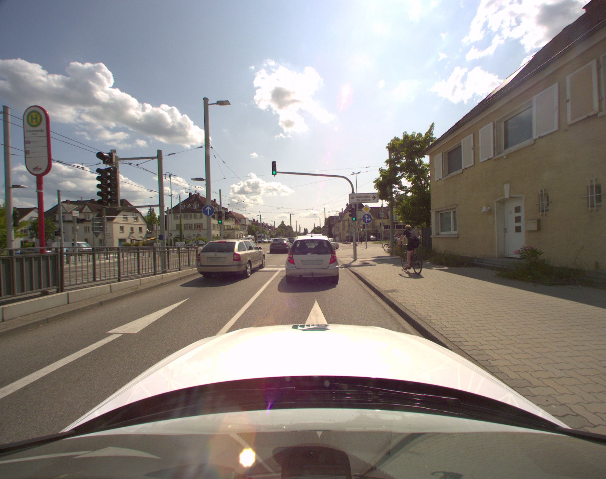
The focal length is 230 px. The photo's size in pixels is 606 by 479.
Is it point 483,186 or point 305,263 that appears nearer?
point 305,263

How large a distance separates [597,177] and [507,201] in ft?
9.30

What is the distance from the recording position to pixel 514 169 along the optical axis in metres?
7.81

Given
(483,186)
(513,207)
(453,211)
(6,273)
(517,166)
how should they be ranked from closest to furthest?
(6,273)
(517,166)
(513,207)
(483,186)
(453,211)

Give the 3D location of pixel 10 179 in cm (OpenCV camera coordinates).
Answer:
(-1614, -313, 1232)

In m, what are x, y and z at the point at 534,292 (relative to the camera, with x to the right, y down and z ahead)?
(4.86, 1.15, 4.85)

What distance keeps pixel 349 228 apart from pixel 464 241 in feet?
163

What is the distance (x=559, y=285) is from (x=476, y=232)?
464 cm

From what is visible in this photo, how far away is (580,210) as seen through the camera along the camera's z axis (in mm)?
6017

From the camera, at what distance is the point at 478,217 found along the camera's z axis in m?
9.46

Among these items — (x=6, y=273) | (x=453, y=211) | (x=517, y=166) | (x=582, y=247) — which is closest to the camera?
(x=6, y=273)

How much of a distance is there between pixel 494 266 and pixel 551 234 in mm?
1779

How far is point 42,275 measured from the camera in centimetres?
452

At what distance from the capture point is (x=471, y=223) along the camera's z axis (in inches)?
387

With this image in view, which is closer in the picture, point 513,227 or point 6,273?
point 6,273

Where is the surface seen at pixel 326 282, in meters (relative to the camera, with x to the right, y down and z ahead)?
(0.60, 1.38, 7.22)

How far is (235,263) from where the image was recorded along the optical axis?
24.2 ft

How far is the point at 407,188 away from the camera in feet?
57.8

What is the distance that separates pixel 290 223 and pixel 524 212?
63184 millimetres

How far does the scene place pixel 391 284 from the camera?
6.39 meters

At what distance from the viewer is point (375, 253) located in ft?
58.8

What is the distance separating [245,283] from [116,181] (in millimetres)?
5947

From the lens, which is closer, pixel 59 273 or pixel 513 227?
pixel 59 273
